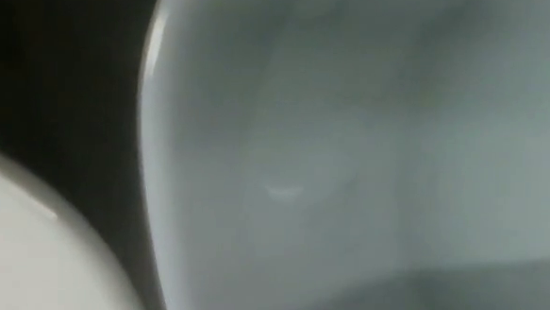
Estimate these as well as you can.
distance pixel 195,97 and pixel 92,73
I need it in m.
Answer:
0.014 metres
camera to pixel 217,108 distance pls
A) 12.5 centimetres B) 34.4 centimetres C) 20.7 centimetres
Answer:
A
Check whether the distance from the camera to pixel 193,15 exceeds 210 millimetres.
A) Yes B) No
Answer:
B
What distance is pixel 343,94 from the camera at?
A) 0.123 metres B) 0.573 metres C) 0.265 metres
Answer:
A
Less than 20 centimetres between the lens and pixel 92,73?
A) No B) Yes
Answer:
B
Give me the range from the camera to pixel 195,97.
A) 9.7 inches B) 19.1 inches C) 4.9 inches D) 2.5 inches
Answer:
C
